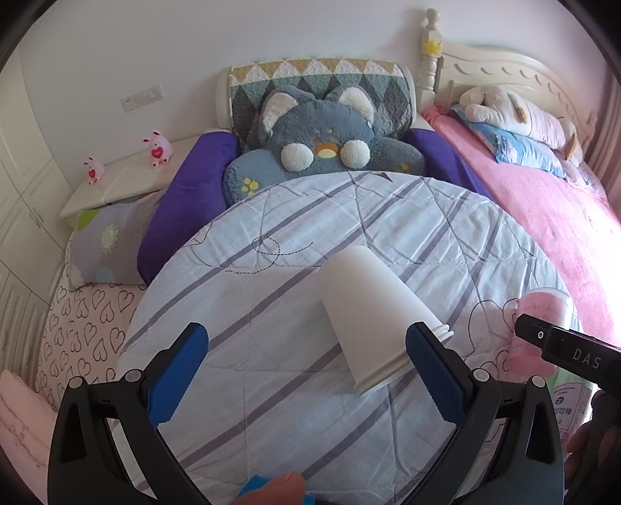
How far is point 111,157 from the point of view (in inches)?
38.81

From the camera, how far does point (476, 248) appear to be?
0.742 ft

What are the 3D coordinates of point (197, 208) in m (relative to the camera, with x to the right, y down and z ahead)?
(-0.265, -0.117, 0.541)

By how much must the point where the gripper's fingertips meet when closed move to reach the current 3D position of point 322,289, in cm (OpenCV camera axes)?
(1.3, -0.9, 4.8)

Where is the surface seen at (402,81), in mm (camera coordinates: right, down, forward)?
(375, -668, 680)

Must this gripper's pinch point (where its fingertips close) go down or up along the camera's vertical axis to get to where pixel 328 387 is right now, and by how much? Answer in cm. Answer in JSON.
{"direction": "down", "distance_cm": 6.4}

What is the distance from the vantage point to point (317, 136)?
2.201 ft

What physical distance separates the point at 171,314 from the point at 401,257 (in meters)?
0.23

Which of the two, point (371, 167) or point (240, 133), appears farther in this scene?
point (240, 133)

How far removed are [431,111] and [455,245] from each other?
0.96m

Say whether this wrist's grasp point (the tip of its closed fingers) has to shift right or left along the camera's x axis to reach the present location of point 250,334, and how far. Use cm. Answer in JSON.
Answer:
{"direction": "left", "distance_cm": 4.5}

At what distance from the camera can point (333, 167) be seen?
70.8 centimetres

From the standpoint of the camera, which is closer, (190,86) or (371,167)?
(371,167)

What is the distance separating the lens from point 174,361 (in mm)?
77

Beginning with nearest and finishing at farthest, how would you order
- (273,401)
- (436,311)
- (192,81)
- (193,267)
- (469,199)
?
(273,401) → (436,311) → (193,267) → (469,199) → (192,81)

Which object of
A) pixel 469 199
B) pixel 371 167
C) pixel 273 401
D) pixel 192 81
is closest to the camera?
pixel 273 401

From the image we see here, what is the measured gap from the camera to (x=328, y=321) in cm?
19.2

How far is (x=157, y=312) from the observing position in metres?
0.20

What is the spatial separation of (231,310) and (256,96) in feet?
2.63

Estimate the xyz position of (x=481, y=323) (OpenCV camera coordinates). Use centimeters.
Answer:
(16.8, 6.4, 17.6)

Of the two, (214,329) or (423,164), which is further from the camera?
(423,164)

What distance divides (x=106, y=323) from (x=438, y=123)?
1542 millimetres

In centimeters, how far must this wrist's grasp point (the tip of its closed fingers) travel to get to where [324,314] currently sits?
7.0

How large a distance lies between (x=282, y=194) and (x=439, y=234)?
19.6 centimetres

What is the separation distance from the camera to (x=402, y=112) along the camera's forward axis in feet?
2.38

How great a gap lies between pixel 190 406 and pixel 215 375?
3.7 centimetres

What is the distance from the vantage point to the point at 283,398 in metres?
0.16
